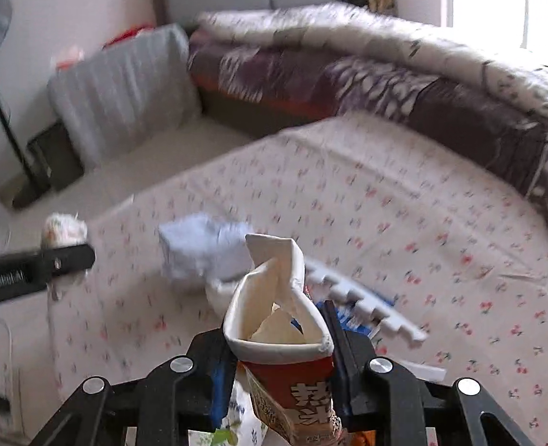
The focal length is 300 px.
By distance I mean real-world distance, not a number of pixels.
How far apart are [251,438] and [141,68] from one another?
1417 mm

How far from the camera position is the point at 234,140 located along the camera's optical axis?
1.18 m

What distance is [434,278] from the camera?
0.906 feet

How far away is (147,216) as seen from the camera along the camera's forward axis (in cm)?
42.1

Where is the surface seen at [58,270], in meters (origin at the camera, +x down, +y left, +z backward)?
(0.026, 0.128, -0.140)

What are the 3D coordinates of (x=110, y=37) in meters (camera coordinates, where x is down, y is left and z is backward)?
(-1.108, 0.976, -1.303)

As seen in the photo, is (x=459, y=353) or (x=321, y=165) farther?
(x=321, y=165)

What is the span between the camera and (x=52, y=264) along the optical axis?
134 millimetres

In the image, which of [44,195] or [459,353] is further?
[44,195]

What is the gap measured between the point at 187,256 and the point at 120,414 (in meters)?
0.22

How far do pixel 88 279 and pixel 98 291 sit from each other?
3.5cm

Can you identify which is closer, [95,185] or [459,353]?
[459,353]

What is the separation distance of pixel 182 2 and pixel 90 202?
1232 mm

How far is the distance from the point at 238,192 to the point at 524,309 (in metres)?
0.41

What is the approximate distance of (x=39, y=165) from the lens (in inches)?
41.93

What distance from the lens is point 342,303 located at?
247 mm

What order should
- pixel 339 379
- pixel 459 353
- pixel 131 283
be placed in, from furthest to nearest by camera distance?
pixel 131 283 > pixel 459 353 > pixel 339 379

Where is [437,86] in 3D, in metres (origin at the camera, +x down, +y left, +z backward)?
(-0.280, -0.325, -0.485)

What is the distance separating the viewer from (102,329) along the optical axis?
0.28m

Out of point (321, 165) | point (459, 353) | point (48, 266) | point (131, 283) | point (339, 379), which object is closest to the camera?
point (339, 379)

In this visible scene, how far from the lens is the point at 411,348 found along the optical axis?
22.9 centimetres

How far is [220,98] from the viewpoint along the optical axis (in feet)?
3.96

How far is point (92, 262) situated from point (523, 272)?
425 mm
